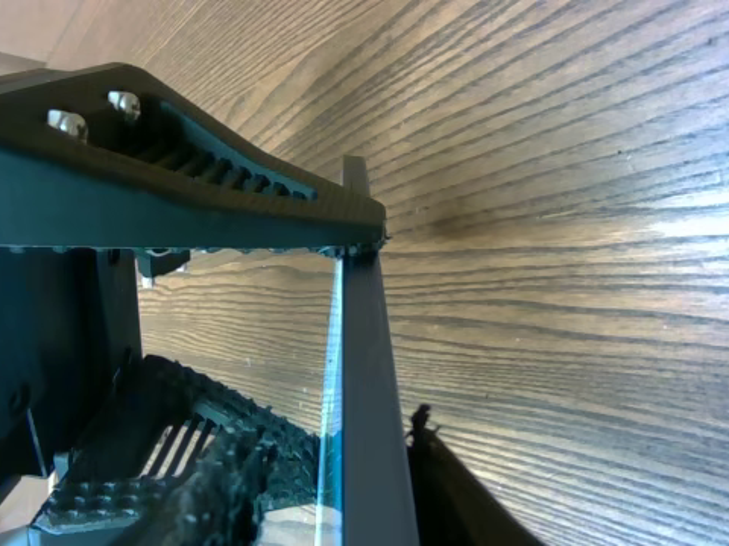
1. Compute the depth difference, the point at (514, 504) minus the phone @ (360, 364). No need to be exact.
about 133 millimetres
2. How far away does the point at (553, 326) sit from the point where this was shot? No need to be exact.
about 194 millimetres
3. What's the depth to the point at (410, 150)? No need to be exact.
about 240 millimetres
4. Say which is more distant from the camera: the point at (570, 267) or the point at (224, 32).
the point at (224, 32)
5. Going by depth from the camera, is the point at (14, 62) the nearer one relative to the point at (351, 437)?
no
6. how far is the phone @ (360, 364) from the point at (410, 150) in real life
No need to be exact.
about 182 millimetres
